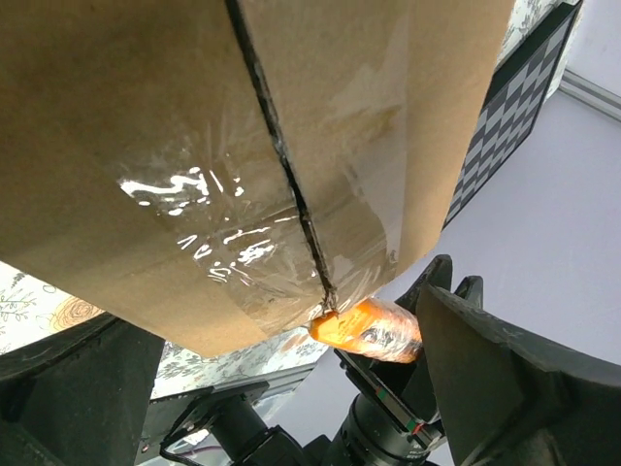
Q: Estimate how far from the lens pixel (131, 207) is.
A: Approximately 6.3 centimetres.
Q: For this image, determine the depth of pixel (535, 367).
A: 7.3 centimetres.
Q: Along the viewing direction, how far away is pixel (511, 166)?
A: I'd say 81.1 centimetres.
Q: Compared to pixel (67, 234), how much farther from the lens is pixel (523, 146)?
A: The gap is 74.9 centimetres.
